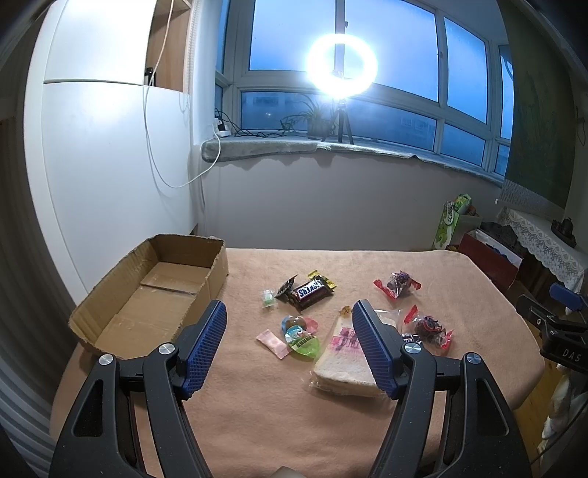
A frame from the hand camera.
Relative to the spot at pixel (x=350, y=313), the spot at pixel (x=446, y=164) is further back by 49.9 cm.
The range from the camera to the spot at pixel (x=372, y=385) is 18.3 cm.
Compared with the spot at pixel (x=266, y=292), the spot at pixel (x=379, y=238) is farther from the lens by 59.9 cm.
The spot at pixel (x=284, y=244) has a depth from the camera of 94.5 cm.
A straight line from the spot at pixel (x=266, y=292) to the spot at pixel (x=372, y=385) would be 21.7 cm long.
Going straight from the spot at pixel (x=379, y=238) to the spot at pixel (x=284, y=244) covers 42.0 cm.
